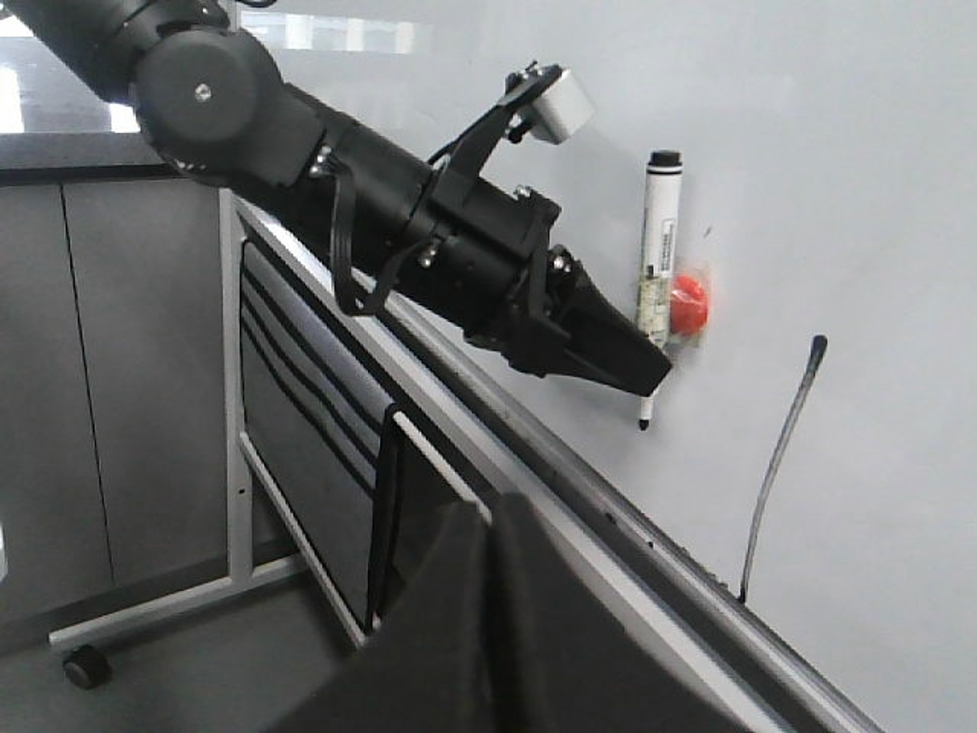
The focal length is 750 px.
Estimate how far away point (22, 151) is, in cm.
82.4
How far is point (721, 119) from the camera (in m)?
0.32
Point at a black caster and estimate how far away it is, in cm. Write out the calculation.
Location: (86, 665)
Edges: (77, 649), (95, 685)
Apparent span = sqrt((95 - 77)**2 + (685 - 649)**2) = 40 px
Real span ~ 6.4 cm
Depth = focal length * real span / apparent span = 750 * 6.4 / 40 = 120.0 cm
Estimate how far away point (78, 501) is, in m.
1.06
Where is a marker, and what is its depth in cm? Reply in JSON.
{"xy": [663, 182], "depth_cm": 33.9}
